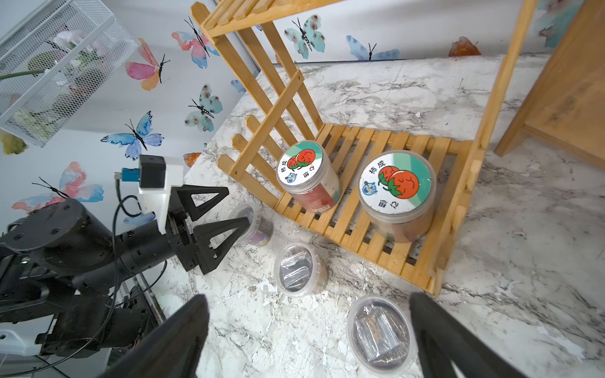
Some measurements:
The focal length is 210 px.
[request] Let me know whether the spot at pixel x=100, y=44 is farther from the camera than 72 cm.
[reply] Nope
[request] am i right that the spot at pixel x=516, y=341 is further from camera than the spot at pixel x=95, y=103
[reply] Nope
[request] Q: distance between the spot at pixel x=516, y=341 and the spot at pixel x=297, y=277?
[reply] 24.3 cm
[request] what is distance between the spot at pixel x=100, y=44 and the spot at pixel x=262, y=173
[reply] 39.0 cm
